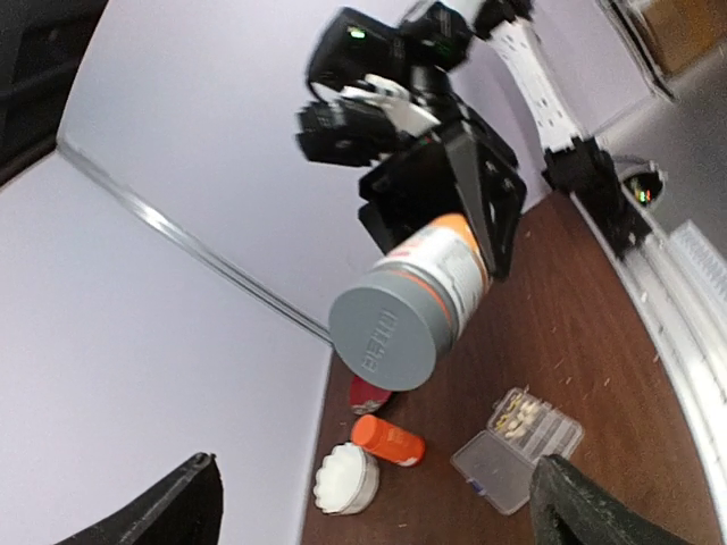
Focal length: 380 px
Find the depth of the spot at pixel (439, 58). Roughly 28.1 centimeters.
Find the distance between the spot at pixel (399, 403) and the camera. Roughly 67.8 centimeters.
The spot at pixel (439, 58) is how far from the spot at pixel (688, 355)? Roughly 39.9 centimeters.
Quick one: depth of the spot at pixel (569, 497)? Roughly 7.5 centimeters.
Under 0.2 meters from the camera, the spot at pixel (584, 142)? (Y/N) N.
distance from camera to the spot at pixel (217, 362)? Roughly 80.1 centimeters.
